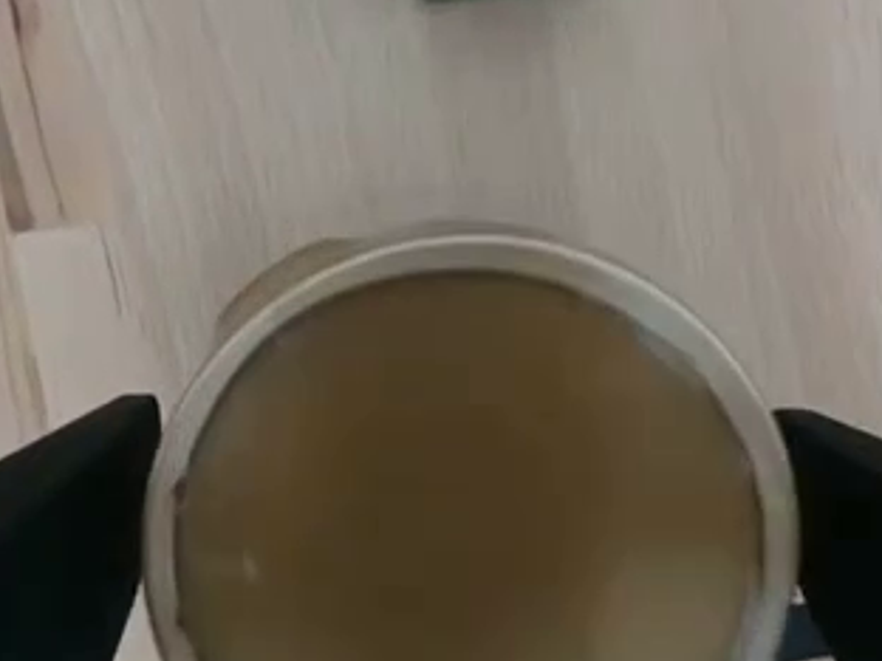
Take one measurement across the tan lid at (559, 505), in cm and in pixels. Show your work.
Physical size: about 6.0 cm
Opposite edges: (145, 505), (795, 505)
Apparent size = 795 - 145 = 650 px
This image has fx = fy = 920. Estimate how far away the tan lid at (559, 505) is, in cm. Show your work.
Distance = focal length * physical size / apparent size = 920 * 6.0 / 650 = 8.5 cm
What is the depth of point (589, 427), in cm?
8.4
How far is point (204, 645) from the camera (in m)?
0.084
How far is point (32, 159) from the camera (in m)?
0.334
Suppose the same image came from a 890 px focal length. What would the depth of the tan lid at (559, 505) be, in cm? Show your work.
Distance = focal length * physical size / apparent size = 890 * 6.0 / 650 = 8.2 cm
